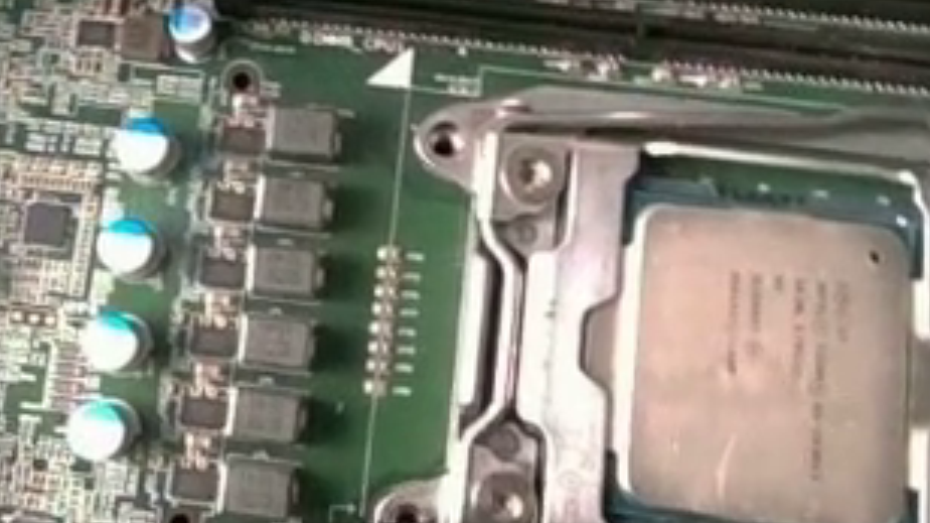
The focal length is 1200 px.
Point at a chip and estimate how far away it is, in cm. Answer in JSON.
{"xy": [768, 318], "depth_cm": 16.6}
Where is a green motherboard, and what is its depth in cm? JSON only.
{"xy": [10, 64], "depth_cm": 18.8}
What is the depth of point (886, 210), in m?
0.172
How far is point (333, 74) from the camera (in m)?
0.186
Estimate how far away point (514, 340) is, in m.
0.170
